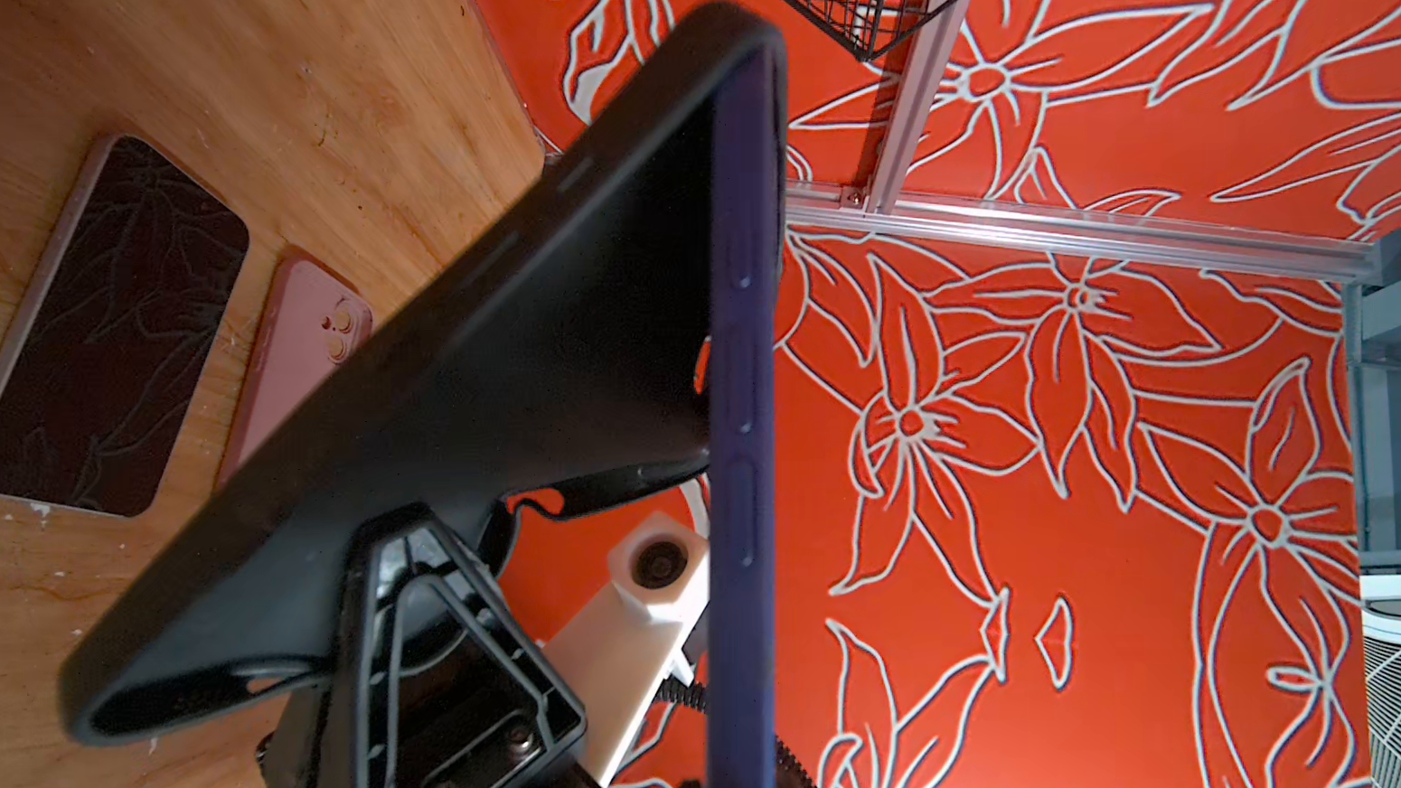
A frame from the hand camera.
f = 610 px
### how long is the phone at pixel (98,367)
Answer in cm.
14.6 cm

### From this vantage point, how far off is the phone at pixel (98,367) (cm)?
25.6 cm

